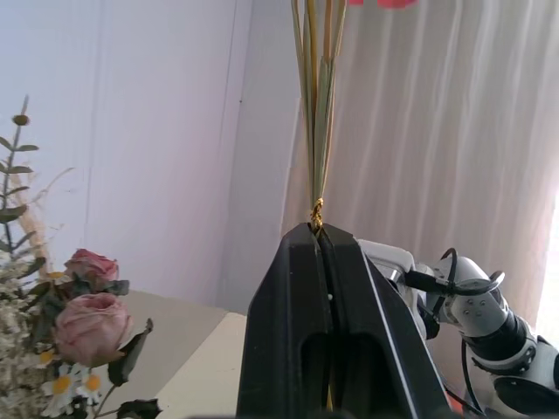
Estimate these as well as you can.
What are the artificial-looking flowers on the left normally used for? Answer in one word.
Decoration
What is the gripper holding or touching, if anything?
A bunch of thin stems
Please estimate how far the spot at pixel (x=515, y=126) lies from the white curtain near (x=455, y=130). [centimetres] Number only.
20.7
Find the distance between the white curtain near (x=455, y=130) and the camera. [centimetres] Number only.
132.7
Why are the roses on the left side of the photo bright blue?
The roses on the left aren't blue; they are a dusty pink.
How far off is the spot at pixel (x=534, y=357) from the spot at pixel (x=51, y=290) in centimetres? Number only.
44.9
